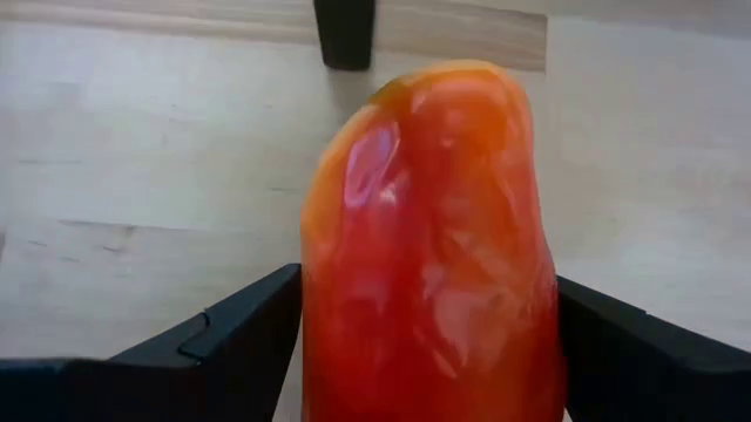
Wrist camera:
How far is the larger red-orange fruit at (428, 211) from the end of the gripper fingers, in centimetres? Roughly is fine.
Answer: 4 cm.
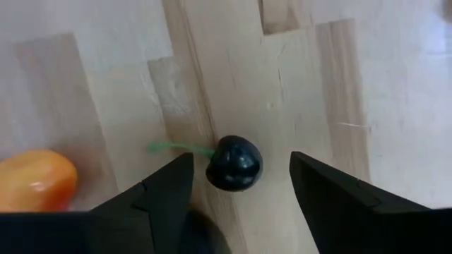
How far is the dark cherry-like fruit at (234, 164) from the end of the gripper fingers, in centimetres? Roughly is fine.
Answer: 1 cm.
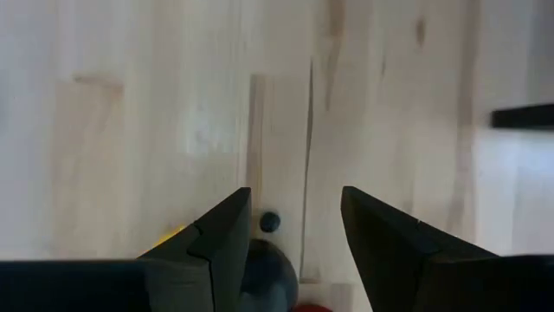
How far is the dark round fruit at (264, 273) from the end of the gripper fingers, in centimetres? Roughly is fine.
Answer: 9 cm.
